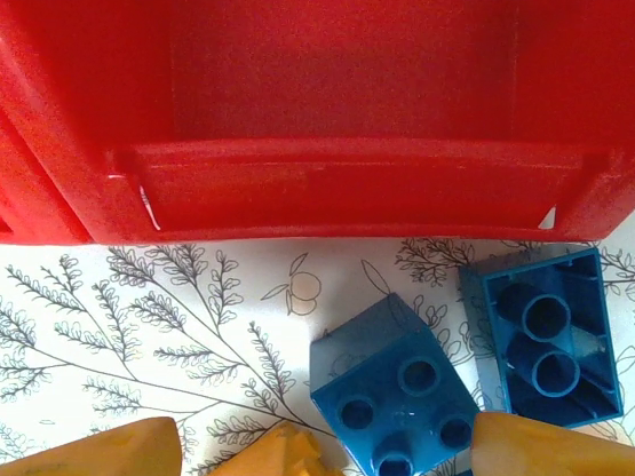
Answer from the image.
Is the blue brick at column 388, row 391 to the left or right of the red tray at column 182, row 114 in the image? Right
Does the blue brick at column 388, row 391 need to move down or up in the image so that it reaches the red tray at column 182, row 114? Up
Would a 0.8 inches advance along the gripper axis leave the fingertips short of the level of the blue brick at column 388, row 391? No
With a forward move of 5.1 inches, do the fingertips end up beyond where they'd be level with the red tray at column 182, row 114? Yes
